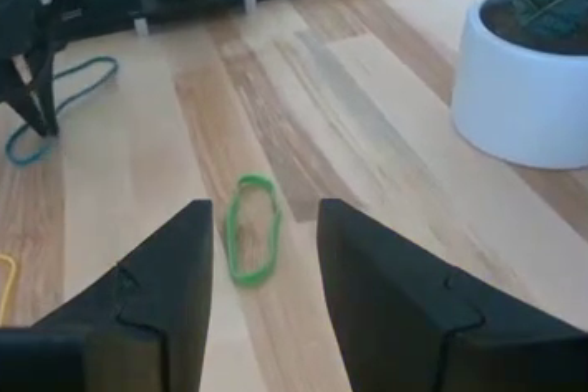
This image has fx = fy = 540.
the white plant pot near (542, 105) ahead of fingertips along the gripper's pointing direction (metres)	0.179
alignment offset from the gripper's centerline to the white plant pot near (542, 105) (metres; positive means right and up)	[0.164, -0.033]
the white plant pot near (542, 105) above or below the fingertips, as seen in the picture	above
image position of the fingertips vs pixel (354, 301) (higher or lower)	higher
